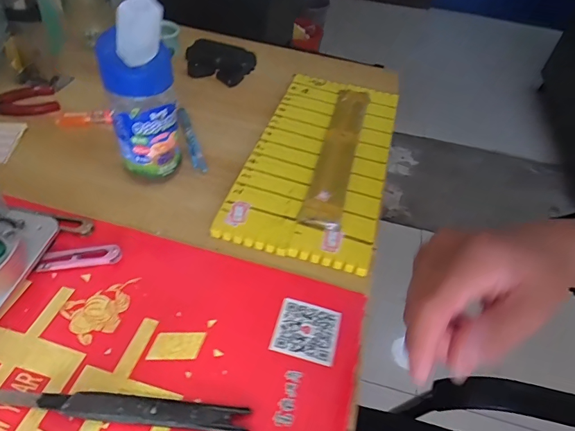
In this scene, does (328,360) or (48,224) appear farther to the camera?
(48,224)

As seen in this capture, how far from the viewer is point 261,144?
1.652 ft

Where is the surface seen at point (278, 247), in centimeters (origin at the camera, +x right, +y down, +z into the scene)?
(-0.9, 3.1, 40.0)

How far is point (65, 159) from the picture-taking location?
472 millimetres

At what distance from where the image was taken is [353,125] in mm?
544

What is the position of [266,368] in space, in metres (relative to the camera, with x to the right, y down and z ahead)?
(-0.016, 0.121, 0.319)

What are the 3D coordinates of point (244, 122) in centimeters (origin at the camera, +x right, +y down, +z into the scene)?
(-5.9, -12.8, 55.8)

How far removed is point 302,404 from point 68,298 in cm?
21.4

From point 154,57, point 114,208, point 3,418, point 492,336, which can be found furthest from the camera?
point 114,208

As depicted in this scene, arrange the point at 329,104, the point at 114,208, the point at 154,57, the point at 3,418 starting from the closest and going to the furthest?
the point at 3,418, the point at 154,57, the point at 114,208, the point at 329,104

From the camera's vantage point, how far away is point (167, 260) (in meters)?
0.381

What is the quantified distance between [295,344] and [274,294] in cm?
5.1

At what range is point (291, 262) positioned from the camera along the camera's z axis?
394mm

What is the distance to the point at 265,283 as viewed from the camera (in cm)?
37.3

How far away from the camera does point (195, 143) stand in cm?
49.8

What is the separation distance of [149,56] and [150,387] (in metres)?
0.278

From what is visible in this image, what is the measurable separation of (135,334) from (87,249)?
3.93 inches

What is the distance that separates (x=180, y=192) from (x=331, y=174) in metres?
0.172

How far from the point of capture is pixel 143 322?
13.24 inches

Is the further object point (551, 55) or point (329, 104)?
point (551, 55)

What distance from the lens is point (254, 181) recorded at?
0.454 meters

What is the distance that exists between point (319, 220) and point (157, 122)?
7.44 inches

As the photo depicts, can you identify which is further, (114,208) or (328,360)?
(114,208)
